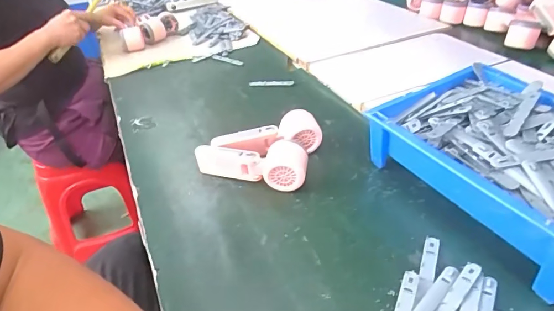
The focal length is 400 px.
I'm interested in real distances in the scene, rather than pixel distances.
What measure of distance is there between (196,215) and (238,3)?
1077 mm

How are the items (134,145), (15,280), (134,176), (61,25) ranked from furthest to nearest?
(61,25), (134,145), (134,176), (15,280)

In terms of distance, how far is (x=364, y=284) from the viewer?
0.429m

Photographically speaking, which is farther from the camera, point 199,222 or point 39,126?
point 39,126

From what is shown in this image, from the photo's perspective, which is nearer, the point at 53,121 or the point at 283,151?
the point at 283,151

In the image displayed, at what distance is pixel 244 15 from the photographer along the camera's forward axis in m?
1.428

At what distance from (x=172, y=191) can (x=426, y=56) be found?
66.2 centimetres

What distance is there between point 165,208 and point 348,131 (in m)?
0.322

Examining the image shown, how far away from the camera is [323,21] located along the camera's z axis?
136.4 cm

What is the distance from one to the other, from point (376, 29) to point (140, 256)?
1.025m

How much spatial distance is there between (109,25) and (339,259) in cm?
106.4

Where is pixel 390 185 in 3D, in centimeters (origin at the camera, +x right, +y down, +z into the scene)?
(15.6, 4.2, 55.9)

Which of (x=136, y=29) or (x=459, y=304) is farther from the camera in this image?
(x=136, y=29)

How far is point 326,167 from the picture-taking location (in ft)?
1.990

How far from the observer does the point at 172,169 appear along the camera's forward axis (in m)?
0.624

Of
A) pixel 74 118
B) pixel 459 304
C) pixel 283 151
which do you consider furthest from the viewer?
pixel 74 118

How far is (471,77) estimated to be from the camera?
1.970 feet

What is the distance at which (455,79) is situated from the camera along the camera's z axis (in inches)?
23.67

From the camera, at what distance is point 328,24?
1.363 m

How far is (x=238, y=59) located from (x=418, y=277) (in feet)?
2.411

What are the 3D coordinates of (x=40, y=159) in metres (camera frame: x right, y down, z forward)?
(-0.691, 0.013, 1.122)

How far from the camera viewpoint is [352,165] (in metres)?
0.603

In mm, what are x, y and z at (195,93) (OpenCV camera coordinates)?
(-176, -133, 846)
